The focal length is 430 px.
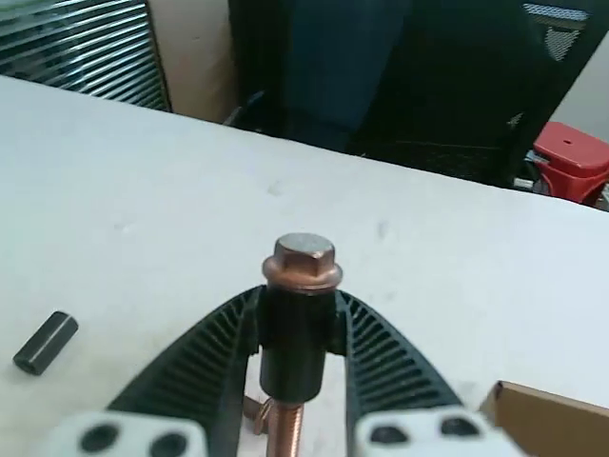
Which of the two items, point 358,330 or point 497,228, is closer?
point 358,330

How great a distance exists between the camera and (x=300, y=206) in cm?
40.5

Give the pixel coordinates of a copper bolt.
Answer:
[303,264]

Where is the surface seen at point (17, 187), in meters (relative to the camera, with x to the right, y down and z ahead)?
(-0.261, -0.037, 0.380)

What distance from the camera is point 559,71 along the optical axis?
1.952 feet

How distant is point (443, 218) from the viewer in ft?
1.39

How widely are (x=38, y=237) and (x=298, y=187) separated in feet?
0.74

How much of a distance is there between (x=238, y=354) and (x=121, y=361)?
0.19 metres

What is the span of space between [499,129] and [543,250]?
1.163 ft

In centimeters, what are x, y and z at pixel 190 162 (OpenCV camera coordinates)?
(-12.8, -6.9, 44.9)

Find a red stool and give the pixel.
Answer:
(576, 162)

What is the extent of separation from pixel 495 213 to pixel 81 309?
382mm

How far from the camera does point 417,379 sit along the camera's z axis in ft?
0.30

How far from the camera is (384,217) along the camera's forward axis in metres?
0.41

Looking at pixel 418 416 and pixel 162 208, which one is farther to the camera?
pixel 162 208

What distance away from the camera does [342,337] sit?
11.9 centimetres

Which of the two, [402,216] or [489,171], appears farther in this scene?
[489,171]

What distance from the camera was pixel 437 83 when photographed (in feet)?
2.15

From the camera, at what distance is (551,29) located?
0.55 metres

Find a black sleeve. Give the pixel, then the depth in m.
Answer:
[293, 346], 0.124 m
